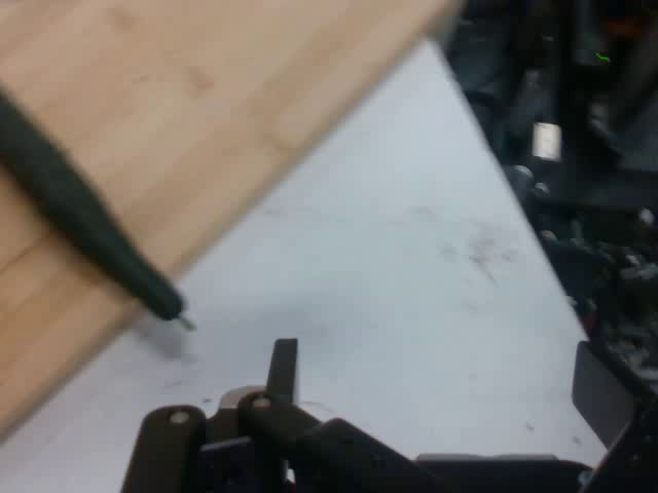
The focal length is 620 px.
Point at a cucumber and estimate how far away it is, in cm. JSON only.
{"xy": [73, 210], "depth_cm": 35.7}
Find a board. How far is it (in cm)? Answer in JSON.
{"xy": [206, 112], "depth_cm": 40.1}
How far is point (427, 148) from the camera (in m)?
0.414
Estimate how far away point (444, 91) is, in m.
0.426
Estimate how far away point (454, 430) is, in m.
0.362
